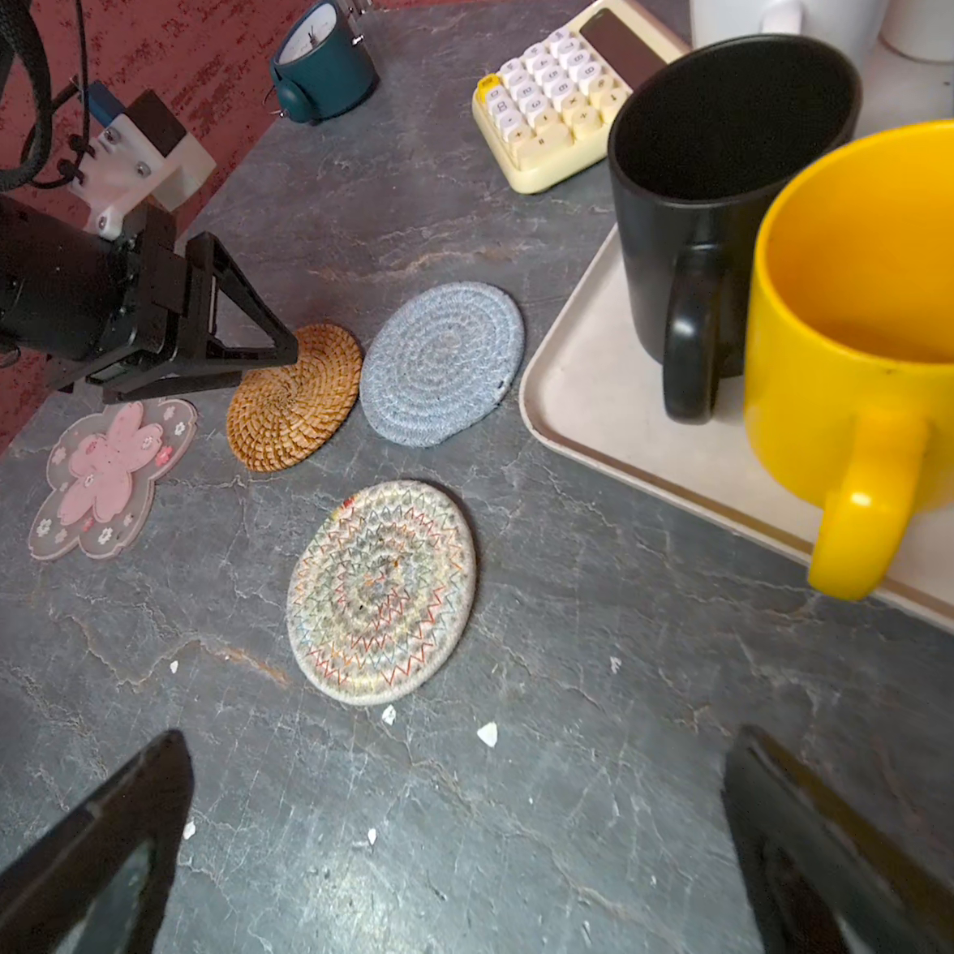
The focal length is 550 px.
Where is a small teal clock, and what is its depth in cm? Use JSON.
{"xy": [321, 66], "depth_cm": 48.4}
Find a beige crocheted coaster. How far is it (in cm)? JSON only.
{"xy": [289, 408], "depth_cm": 36.3}
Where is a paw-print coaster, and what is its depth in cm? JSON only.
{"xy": [110, 458], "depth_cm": 42.2}
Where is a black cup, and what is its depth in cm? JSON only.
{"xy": [748, 107], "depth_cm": 21.9}
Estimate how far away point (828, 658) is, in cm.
19.5
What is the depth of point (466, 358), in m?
0.320
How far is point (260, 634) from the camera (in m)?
0.297
